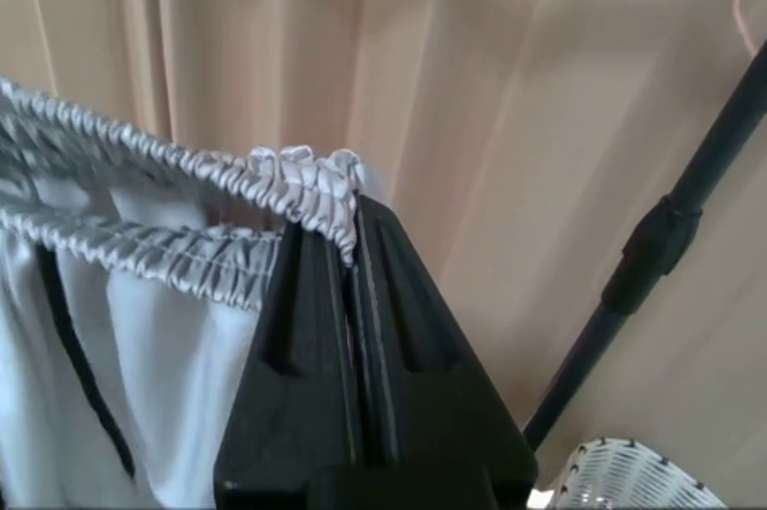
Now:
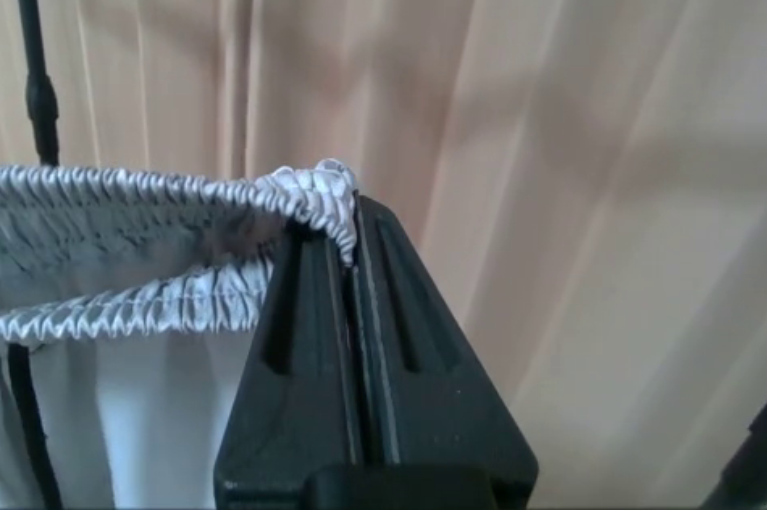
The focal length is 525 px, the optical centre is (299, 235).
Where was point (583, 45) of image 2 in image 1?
out of view
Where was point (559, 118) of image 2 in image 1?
out of view
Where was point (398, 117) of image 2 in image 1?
[314, 3]
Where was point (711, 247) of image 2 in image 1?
[608, 110]
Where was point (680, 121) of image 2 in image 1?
out of view
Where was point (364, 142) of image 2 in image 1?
[283, 33]
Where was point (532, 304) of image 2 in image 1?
[454, 181]
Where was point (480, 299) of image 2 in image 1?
[407, 182]
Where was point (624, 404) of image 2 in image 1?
[538, 264]
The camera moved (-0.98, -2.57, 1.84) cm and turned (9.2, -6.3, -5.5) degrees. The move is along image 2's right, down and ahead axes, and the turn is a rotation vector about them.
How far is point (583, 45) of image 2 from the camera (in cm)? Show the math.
In image 1: out of view, so can't triangulate
Depth by eye ≈ 51.5 cm
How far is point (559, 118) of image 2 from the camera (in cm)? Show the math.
In image 1: out of view, so can't triangulate
Depth by eye ≈ 55.9 cm
